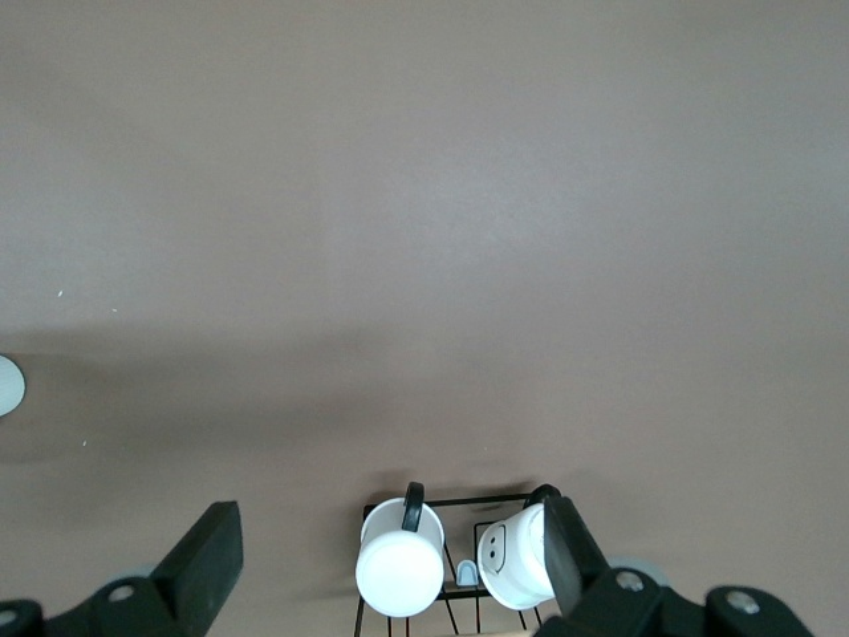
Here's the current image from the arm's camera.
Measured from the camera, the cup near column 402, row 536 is 50.0 cm away.
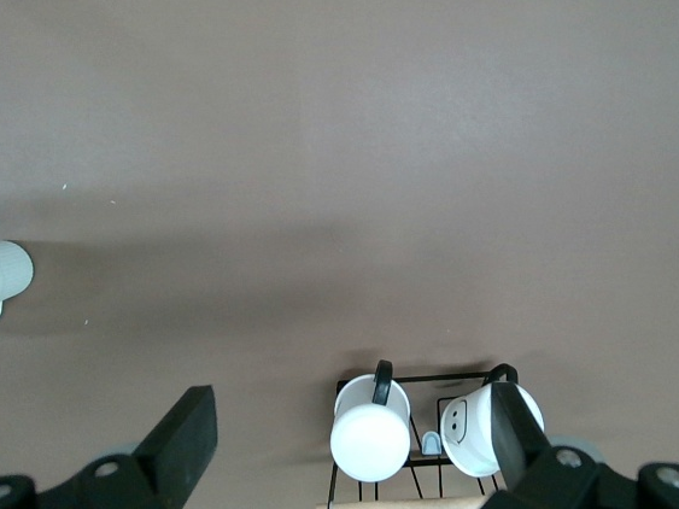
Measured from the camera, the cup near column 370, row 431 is 49.6 cm away.
